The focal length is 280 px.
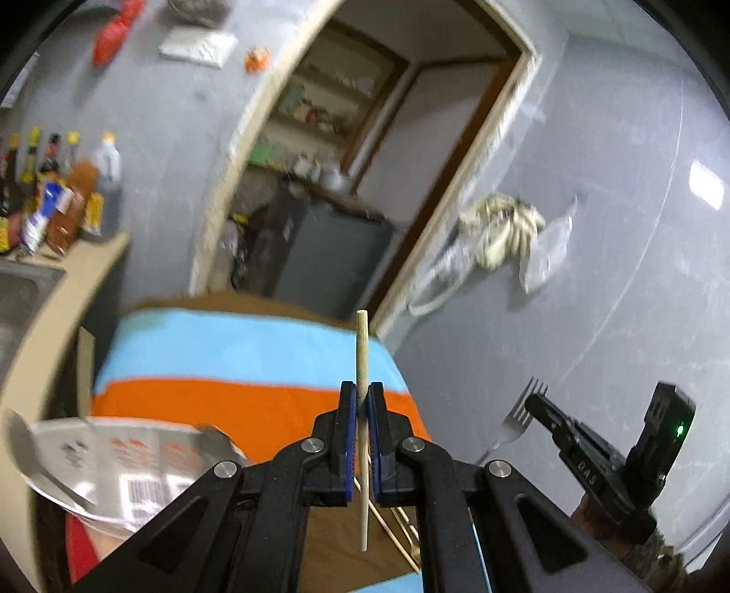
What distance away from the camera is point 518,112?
0.723m

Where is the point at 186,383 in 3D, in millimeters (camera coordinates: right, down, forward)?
(-232, 88, 315)

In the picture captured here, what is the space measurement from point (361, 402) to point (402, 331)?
108.4cm

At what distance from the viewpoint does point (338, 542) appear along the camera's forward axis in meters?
0.241

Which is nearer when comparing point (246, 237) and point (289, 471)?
point (289, 471)

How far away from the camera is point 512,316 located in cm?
81.4

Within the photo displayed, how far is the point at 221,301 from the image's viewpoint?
0.495 m

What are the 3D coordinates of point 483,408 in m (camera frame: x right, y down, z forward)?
(0.411, 0.304, 0.848)

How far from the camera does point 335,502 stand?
0.205 feet

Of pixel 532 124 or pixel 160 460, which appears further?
pixel 532 124

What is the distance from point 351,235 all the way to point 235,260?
81.6 centimetres

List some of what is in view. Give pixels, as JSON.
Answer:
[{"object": "chopstick", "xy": [362, 351]}, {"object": "fork", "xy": [518, 418]}]

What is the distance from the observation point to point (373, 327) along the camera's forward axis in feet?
3.858

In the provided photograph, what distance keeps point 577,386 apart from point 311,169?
6.317 ft

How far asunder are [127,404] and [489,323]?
96.5 cm

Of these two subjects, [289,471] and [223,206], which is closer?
[289,471]

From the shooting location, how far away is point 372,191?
5.452 feet

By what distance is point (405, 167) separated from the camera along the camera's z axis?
55.87 inches
